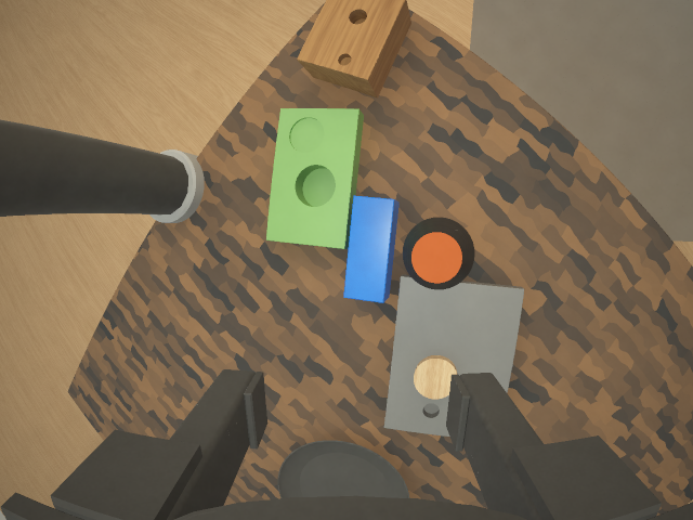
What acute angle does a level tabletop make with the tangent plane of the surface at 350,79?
89°
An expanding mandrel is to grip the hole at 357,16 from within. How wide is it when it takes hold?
18 millimetres
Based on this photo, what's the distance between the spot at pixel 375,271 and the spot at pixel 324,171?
123 millimetres
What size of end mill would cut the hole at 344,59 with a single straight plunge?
13 millimetres
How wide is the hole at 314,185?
43 millimetres
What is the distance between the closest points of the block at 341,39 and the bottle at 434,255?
143 millimetres
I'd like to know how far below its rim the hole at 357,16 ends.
20 millimetres
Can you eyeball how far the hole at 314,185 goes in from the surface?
22 millimetres
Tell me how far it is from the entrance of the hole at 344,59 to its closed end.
9 millimetres
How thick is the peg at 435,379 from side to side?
43 millimetres
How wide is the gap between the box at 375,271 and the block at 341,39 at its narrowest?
109 millimetres
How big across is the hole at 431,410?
17 millimetres
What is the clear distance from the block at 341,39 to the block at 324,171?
23 millimetres
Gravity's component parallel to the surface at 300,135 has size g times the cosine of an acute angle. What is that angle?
90°
